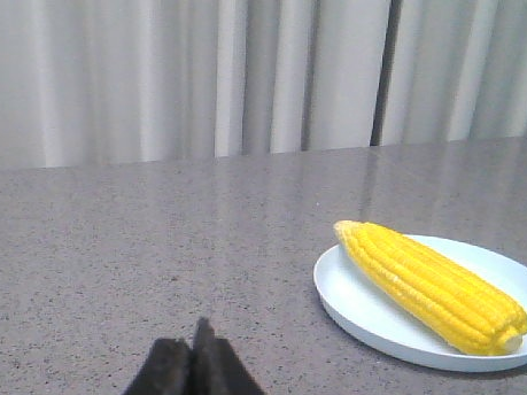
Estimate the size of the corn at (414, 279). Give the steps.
True size ≈ 17.3 cm
Edge pixels: (334, 228), (519, 345)
Size in the image = √((519 − 334)² + (345 − 228)²) = 219 px
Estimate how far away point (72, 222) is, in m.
0.60
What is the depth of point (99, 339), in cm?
41.4
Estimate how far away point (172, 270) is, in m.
0.51
